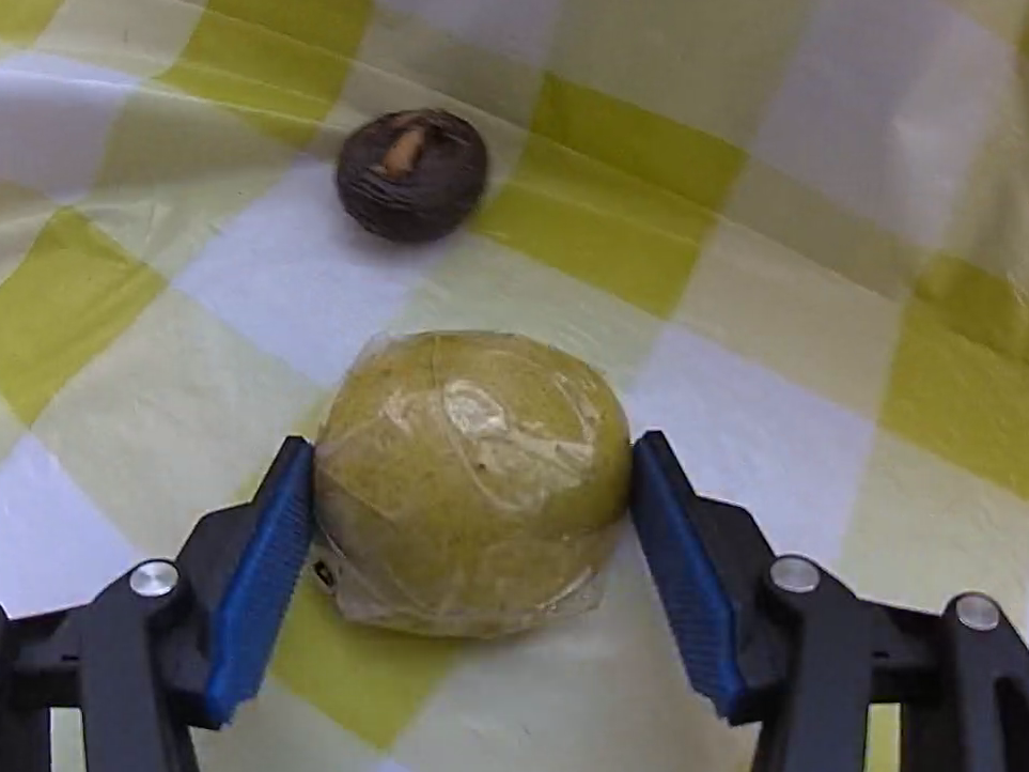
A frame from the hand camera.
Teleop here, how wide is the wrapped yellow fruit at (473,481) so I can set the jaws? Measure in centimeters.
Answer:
5.5
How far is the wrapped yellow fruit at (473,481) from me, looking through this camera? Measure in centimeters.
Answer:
10.0
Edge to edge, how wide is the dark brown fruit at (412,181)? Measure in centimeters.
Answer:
3.9
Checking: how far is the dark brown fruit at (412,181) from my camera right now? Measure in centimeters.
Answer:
15.3
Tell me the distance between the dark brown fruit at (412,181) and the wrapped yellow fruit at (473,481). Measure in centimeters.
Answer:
7.8
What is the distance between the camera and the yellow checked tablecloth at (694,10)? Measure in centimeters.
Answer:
13.5
